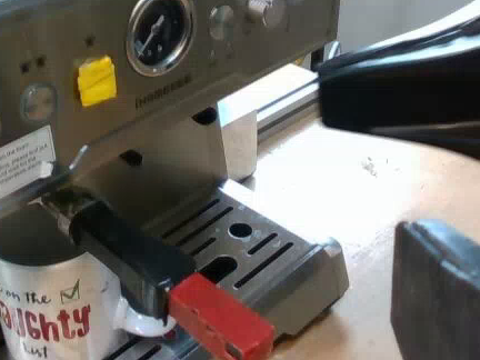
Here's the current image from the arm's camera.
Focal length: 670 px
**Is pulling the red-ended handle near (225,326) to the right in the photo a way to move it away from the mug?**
Yes.

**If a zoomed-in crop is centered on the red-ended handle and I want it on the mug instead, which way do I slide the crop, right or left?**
Left.

